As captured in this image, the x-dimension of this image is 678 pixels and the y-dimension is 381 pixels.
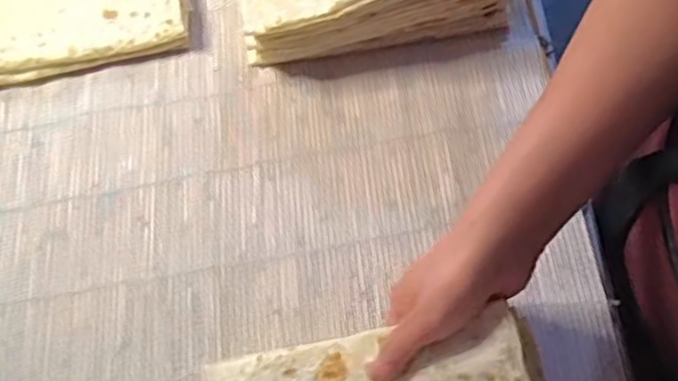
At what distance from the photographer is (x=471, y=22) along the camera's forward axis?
0.598m

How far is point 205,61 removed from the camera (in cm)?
63.7

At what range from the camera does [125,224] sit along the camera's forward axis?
583 millimetres

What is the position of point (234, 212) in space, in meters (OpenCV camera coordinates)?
(-0.084, 0.017, 0.577)

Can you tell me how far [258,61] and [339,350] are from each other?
10.64 inches

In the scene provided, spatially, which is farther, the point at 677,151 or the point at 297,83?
the point at 297,83

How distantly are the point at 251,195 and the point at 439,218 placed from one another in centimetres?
15.9

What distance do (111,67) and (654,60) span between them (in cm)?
47.3

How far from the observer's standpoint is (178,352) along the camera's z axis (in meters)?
0.535

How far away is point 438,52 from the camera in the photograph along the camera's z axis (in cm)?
60.7

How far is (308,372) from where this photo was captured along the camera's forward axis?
0.491 metres

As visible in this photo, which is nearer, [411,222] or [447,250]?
[447,250]

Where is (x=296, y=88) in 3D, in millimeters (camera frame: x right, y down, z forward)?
(-37, -92, 613)

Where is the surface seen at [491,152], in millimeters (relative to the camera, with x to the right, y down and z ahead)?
(131, -33, 567)

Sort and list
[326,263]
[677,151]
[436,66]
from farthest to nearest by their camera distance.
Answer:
1. [436,66]
2. [326,263]
3. [677,151]

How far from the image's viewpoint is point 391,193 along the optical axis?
56.3 centimetres

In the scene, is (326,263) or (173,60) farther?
(173,60)

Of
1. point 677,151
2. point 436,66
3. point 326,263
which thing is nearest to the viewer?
point 677,151

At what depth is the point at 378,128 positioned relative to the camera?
586 mm

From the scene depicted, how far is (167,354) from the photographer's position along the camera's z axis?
53.5 centimetres

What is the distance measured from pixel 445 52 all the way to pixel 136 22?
11.18 inches

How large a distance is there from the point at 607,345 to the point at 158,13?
0.480m

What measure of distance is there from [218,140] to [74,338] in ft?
0.630
